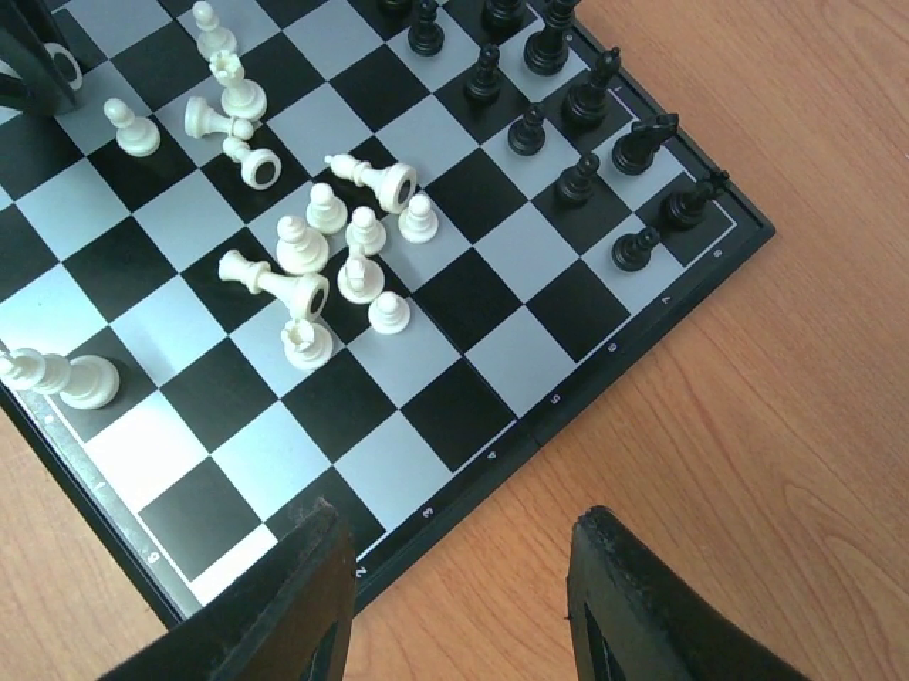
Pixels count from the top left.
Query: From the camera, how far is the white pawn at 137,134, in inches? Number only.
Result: 8.4
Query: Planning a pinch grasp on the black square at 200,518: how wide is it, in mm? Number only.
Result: 31
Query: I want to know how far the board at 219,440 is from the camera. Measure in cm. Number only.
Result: 20.3
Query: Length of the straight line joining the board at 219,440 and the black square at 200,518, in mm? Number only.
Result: 28
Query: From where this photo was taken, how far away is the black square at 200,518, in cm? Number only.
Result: 19.8
